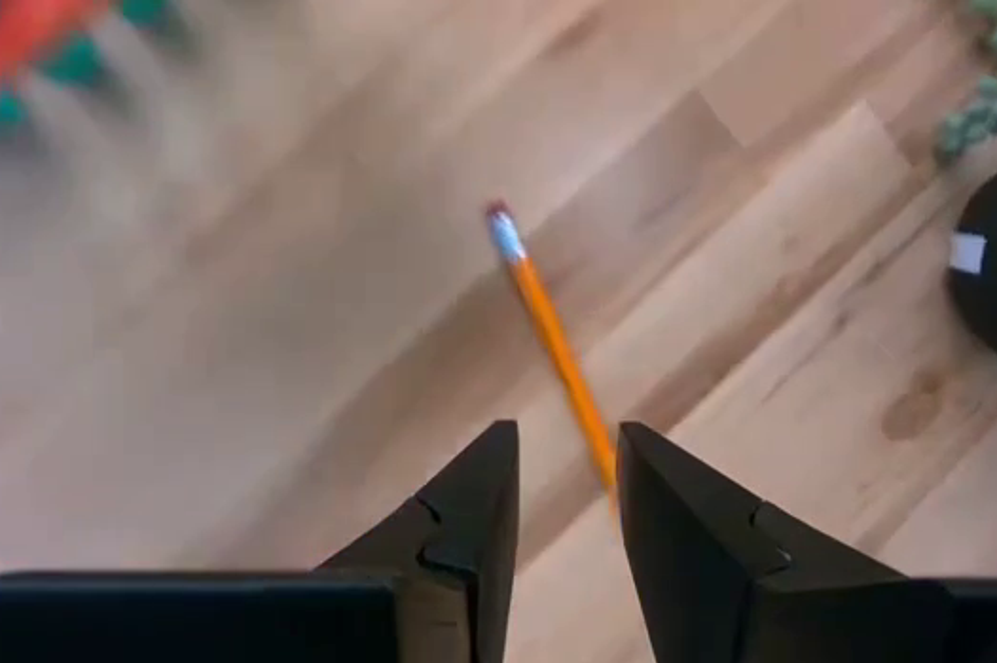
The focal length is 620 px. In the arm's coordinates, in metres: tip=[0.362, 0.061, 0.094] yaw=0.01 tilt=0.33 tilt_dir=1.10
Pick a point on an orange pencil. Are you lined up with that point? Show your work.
Orange pencil: pixel (554, 345)
Where the gripper would land: (502, 384)
Gap right in the picture ≈ 0.018 m
Gap up in the picture ≈ 0.014 m
Picture right, in the arm's axes = (cos(yaw), sin(yaw)) = (cos(0.01), sin(0.01)) = (1.000, 0.010)
Picture up, in the arm's axes = (-sin(yaw), cos(yaw)) = (-0.010, 1.000)
Move = gap right * picture right + gap up * picture up = 0.018 * (1.000, 0.010) + 0.014 * (-0.010, 1.000) = (0.018, 0.014) m
New position = tip + move = (0.362, 0.061) + (0.018, 0.014) = (0.380, 0.075) m
Distance to move = sqrt(0.018^2 + 0.014^2) = 0.023 m
Lined up (within 0.02 m)? 0.023 >= 0.02, so no
